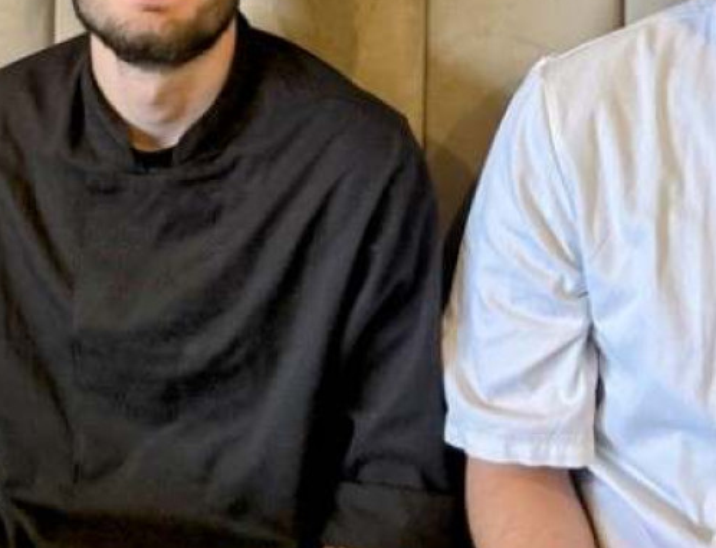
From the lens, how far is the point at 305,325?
1.46 m

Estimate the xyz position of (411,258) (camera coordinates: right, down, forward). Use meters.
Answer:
(0.05, -0.01, 1.46)

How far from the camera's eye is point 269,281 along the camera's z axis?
4.79 feet

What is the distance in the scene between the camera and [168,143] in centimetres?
151

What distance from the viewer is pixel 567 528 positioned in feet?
4.66

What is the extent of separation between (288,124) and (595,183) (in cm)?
29

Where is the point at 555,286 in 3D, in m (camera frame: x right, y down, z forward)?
(0.17, 0.01, 1.40)

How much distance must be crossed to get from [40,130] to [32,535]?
381mm

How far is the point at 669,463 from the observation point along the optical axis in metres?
1.40

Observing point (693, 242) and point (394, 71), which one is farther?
point (394, 71)

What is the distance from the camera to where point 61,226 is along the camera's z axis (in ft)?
4.95

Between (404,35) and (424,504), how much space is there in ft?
1.56

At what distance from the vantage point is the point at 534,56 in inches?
62.2

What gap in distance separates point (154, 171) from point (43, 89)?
0.17 meters

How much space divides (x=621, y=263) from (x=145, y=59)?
462mm

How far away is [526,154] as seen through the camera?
1.41 m

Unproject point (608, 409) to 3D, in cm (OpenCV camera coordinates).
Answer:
(22, 12, 143)

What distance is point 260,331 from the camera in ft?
4.84

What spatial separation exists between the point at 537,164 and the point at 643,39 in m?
0.15
